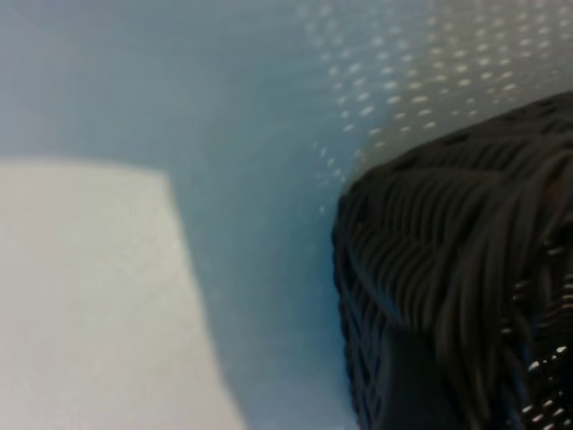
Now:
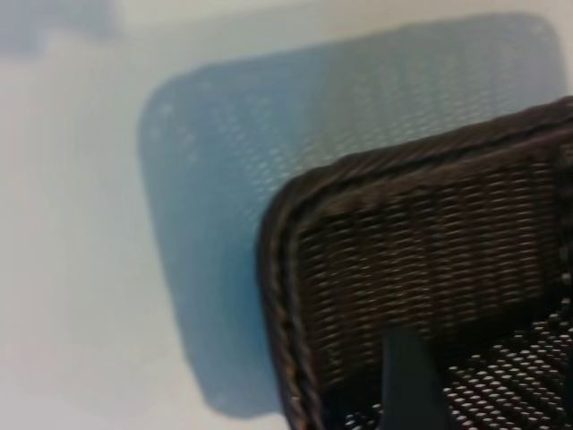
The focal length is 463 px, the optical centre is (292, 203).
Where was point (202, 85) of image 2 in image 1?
out of view
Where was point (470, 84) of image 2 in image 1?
out of view
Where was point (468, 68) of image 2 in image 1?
out of view
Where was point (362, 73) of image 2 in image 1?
out of view
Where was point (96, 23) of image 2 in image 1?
out of view
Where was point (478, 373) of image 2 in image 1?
out of view
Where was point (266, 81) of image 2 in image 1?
out of view
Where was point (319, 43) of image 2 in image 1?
out of view
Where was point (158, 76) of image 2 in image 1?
out of view
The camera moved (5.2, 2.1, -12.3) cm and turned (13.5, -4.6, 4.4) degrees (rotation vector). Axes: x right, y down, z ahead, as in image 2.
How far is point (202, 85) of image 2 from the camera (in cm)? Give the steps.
Same point in image 1: out of view, so can't triangulate
Depth by eye ≈ 24.2 cm
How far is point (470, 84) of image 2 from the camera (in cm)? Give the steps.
Same point in image 1: out of view, so can't triangulate
Depth by eye ≈ 31.5 cm
